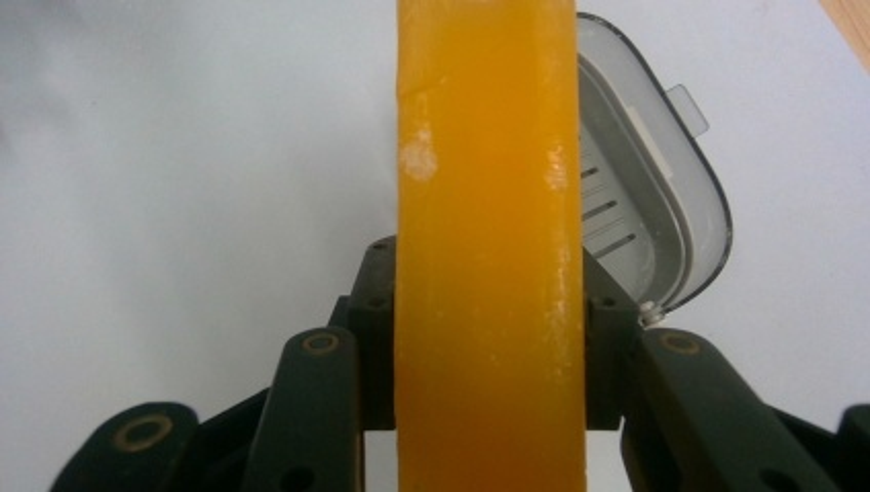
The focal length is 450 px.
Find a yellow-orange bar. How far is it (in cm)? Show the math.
Pixel: (491, 423)
Edges: (399, 246), (579, 246)
Apparent size = 579 - 399 = 180 px
Physical size: about 2.9 cm
Distance from the camera = focal length * physical size / apparent size = 450 * 2.9 / 180 = 7.2 cm
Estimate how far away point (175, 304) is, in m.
0.202
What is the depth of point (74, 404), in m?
0.193
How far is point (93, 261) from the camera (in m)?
0.203
